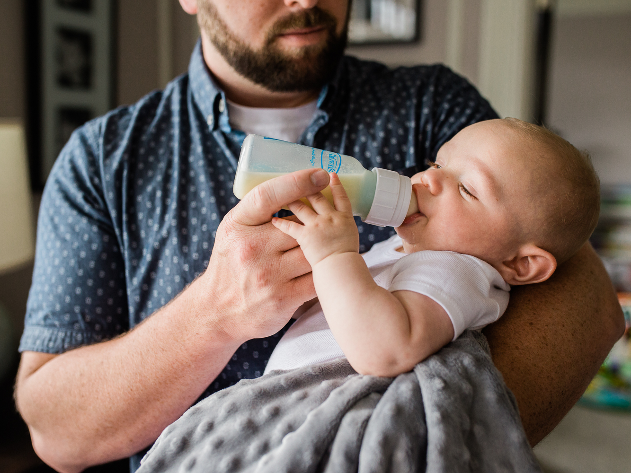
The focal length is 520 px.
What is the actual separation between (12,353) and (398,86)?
145 cm

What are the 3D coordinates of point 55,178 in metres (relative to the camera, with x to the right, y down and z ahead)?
(-0.55, -0.12, 1.09)

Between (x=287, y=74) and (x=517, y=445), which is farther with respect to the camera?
(x=287, y=74)

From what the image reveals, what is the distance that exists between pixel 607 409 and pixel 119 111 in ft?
10.2

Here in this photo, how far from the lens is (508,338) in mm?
902

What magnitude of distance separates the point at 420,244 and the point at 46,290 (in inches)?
29.1

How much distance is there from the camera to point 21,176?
161 cm

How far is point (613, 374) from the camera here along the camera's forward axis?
309cm

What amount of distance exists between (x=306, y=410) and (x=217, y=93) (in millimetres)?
700

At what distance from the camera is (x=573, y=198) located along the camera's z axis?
35.5 inches

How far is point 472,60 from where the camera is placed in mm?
2672

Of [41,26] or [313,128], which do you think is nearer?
[313,128]

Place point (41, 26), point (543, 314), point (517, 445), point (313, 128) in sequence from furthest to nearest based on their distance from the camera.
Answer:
point (41, 26), point (313, 128), point (543, 314), point (517, 445)

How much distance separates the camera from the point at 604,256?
477 centimetres

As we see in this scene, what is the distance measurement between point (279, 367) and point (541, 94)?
3.03 metres

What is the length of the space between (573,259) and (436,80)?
0.50 meters

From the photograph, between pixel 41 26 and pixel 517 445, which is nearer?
pixel 517 445

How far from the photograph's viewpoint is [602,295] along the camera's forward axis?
3.42 ft

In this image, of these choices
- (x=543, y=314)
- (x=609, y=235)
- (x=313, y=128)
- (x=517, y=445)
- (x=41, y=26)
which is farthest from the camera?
(x=609, y=235)

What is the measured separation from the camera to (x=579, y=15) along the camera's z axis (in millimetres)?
6307

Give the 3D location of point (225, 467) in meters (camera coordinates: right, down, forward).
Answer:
(-0.12, 0.30, 0.67)

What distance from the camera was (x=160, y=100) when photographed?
1.21m

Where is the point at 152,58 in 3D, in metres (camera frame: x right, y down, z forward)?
(-0.87, -0.95, 2.76)
